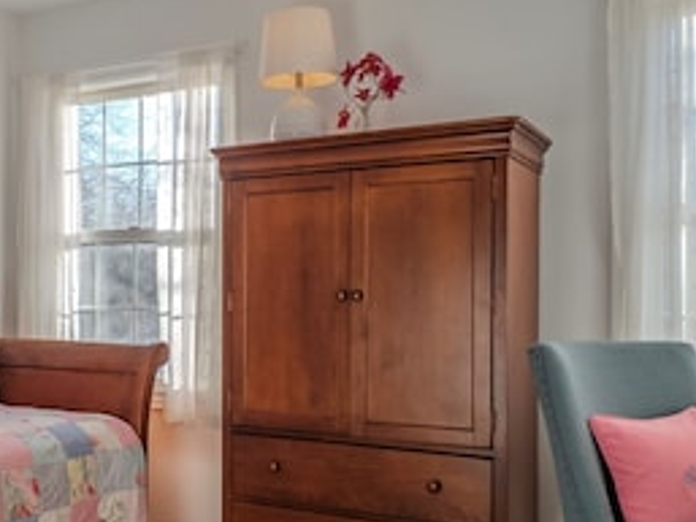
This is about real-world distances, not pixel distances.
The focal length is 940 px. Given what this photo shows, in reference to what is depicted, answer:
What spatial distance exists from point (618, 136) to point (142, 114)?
6.18 feet

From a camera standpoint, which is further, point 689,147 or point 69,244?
point 69,244

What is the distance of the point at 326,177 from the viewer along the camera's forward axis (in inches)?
118

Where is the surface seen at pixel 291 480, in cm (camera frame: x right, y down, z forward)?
(-18, 70, 300)

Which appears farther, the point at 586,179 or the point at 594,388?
the point at 586,179

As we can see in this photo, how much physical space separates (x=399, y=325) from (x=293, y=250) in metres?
0.42

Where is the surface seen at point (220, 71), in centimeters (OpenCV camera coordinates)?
(-51, -76, 377)

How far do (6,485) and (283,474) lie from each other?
2.94 ft

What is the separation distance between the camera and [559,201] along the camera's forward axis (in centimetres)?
330

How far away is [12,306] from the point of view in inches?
161

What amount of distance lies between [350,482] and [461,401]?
1.40 ft

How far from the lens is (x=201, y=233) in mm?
3737

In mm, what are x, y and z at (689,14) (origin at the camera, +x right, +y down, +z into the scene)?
(1003, -742, 3155)

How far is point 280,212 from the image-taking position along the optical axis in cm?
306

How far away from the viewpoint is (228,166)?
10.3 ft

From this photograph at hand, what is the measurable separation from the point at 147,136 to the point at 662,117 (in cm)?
196

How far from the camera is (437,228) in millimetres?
2858

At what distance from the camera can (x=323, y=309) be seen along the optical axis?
2981mm

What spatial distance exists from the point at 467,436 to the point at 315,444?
0.47 meters

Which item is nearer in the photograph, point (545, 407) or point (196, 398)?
point (545, 407)

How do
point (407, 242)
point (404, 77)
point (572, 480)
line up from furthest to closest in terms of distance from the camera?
point (404, 77) > point (407, 242) > point (572, 480)

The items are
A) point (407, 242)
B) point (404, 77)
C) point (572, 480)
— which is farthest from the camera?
point (404, 77)

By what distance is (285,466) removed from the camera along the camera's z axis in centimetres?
301
